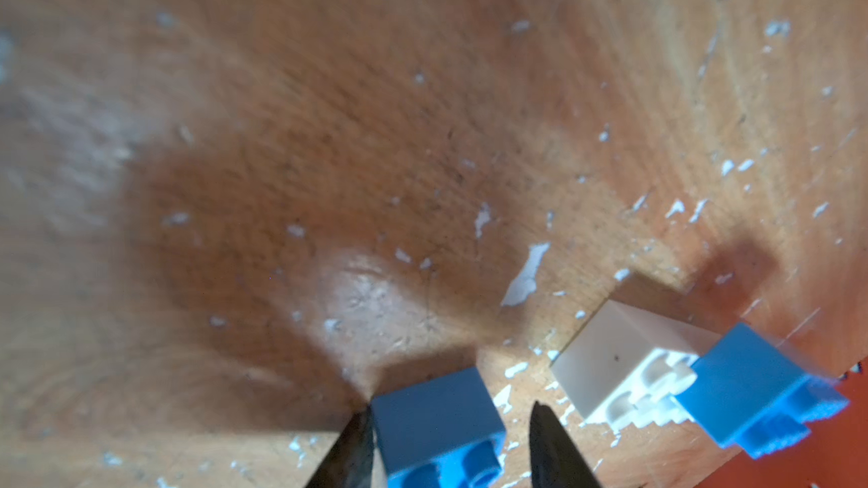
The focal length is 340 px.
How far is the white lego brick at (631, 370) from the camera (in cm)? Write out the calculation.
Physical size ≈ 4.1 cm
Edge pixels: (566, 347), (685, 389)
Size in pixels = √((685 − 566)² + (389 − 347)²) = 126 px
Distance from the camera = focal length × physical size / size in pixels = 340 × 4.1 / 126 = 11.1 cm
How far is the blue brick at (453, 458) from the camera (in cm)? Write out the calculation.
Physical size ≈ 2.9 cm
Edge pixels: (385, 468), (499, 452)
Size in pixels = √((499 − 385)² + (468 − 452)²) = 115 px
Distance from the camera = focal length × physical size / size in pixels = 340 × 2.9 / 115 = 8.6 cm
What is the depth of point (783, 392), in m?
0.10
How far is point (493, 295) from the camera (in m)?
0.09
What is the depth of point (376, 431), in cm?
8.5
